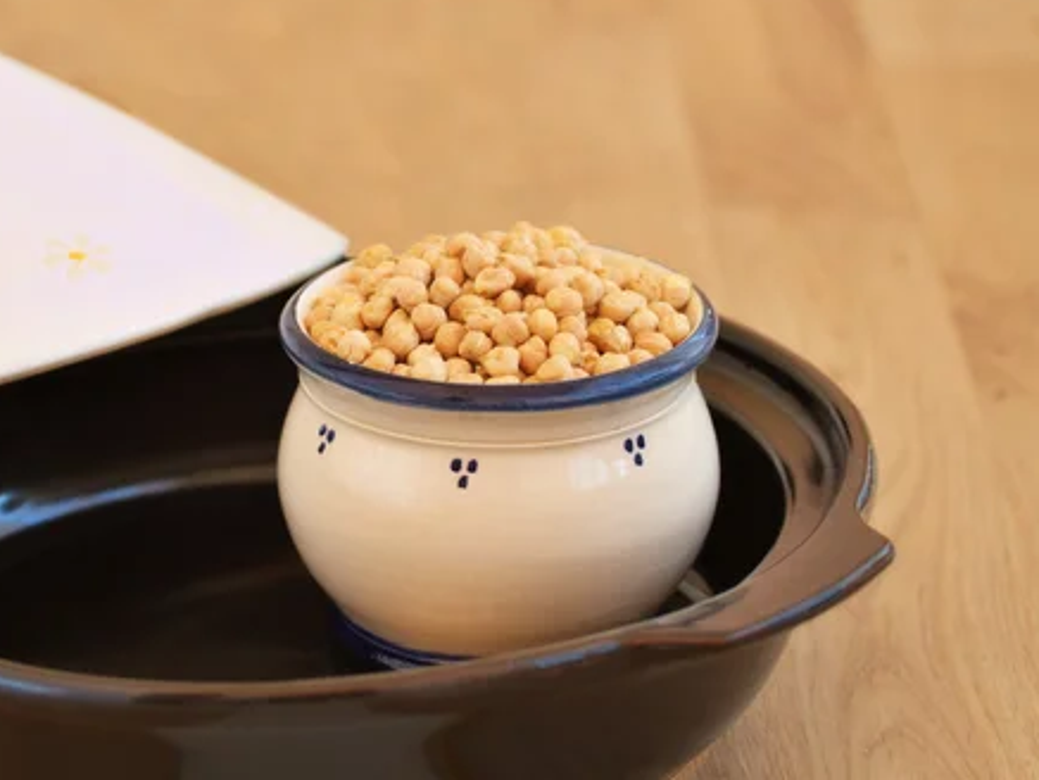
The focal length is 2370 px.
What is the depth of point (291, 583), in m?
0.642
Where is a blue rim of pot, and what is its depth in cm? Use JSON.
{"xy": [498, 398], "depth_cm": 54.0}
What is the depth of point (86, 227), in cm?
65.5
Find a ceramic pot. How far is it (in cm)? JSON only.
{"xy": [493, 495], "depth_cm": 54.7}
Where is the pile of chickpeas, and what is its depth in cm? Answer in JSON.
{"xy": [498, 310], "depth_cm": 57.5}
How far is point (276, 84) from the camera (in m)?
0.925
